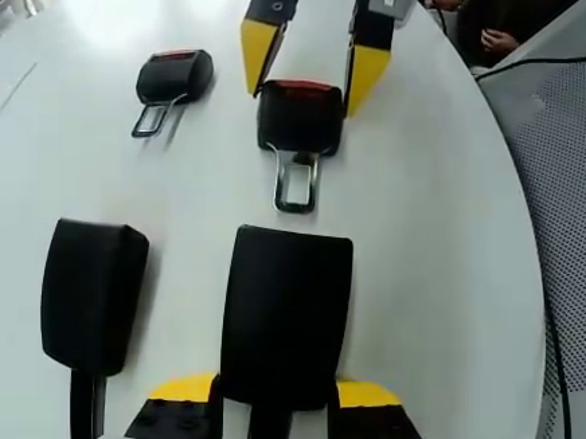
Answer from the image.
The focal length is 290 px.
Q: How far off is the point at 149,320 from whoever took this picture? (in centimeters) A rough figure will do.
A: About 12 centimeters
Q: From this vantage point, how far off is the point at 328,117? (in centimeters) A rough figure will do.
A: About 15 centimeters
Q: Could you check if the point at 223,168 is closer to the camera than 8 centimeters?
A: No
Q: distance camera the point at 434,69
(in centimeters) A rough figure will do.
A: About 23 centimeters
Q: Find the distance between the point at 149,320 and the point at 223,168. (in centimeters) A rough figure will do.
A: About 9 centimeters
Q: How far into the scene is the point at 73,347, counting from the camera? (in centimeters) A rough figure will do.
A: About 9 centimeters
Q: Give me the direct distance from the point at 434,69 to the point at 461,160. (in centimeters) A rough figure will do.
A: About 11 centimeters
